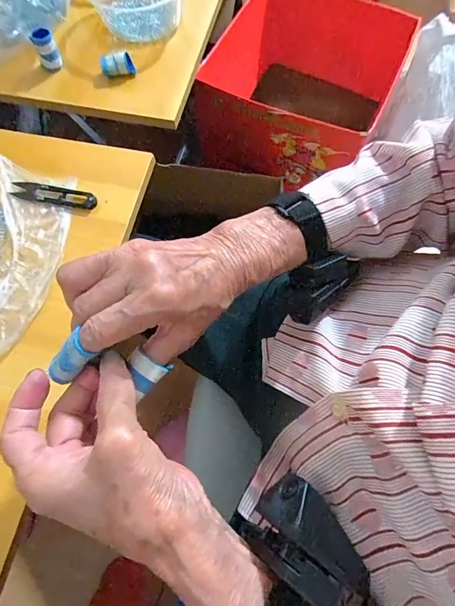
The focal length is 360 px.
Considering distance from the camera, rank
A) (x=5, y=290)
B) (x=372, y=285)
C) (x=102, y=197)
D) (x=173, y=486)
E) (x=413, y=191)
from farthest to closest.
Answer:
1. (x=102, y=197)
2. (x=5, y=290)
3. (x=372, y=285)
4. (x=413, y=191)
5. (x=173, y=486)

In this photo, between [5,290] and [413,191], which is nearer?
[413,191]

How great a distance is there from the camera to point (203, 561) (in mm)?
169

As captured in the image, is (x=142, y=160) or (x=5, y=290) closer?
(x=5, y=290)

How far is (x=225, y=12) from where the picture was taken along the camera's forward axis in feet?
2.589

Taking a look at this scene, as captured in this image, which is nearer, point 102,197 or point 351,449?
point 351,449

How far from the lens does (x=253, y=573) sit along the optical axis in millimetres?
185

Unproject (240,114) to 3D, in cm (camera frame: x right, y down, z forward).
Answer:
(2.5, -36.2, 69.5)

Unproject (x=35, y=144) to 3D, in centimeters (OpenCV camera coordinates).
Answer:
(-22.9, -18.9, 43.2)

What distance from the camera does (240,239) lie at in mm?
260

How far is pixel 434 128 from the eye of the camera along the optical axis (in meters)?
0.272

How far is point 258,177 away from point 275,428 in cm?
54.1

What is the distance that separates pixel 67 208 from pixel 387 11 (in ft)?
2.663

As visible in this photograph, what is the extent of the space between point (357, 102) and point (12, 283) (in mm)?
907

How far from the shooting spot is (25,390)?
214 millimetres

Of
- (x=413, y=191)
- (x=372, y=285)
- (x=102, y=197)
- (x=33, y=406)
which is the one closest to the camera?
(x=33, y=406)

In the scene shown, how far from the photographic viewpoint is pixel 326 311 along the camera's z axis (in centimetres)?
30.8

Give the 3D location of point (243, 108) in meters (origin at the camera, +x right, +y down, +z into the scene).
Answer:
(0.030, -0.365, 0.679)

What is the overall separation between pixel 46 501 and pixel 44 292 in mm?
248

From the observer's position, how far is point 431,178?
26.4cm

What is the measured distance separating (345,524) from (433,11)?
235.5cm

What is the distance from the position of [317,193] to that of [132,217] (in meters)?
0.227

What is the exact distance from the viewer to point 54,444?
206mm
